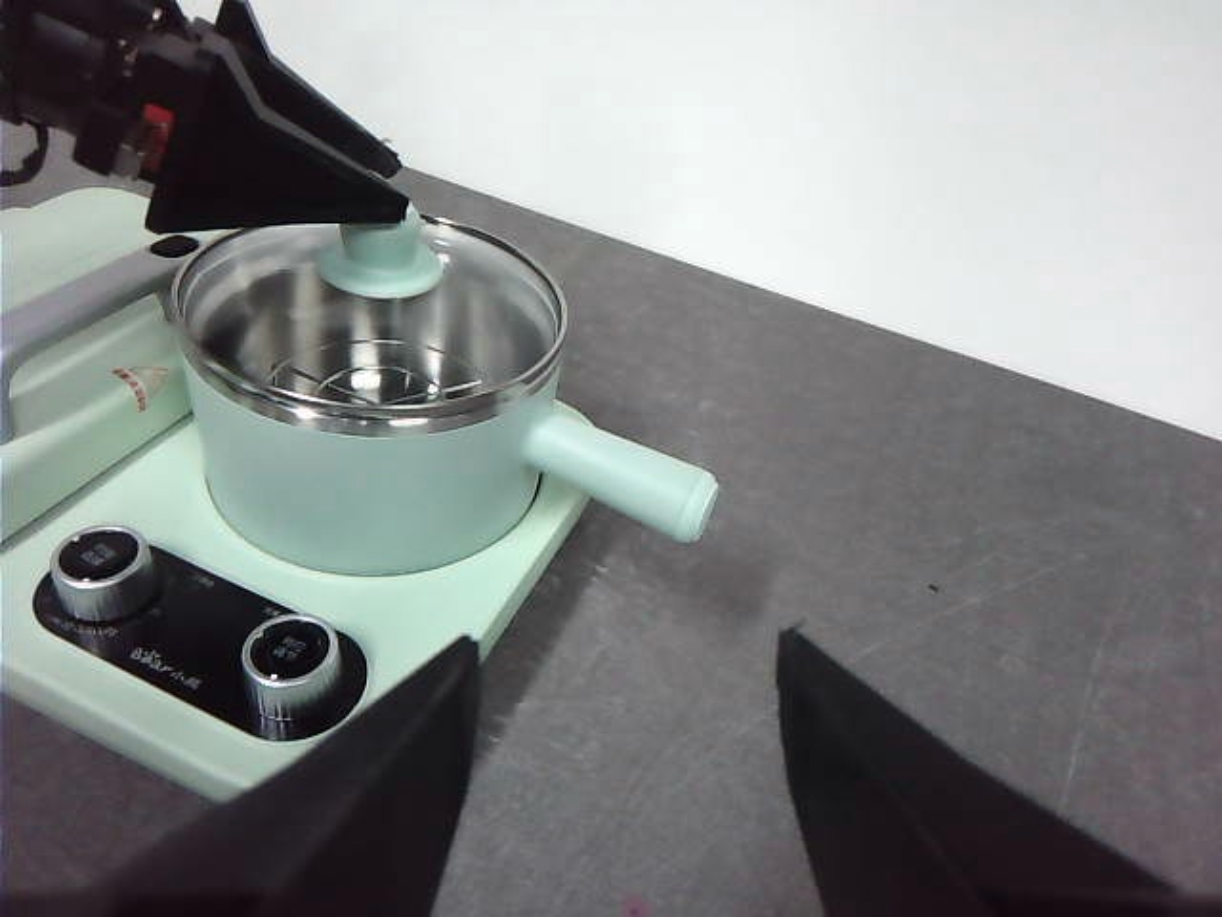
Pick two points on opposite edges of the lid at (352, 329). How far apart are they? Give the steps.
True size ≈ 15.2 cm
Opposite edges: (182, 341), (563, 315)
Apparent size = √((563 − 182)² + (341 − 315)²) = 382 px
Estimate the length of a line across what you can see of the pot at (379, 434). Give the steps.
True size ≈ 14.4 cm
Opposite edges: (422, 221), (459, 557)
Apparent size = √((459 − 422)² + (557 − 221)²) = 338 px
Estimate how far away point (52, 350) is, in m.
0.37
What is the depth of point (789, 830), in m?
0.38
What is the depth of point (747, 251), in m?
0.75
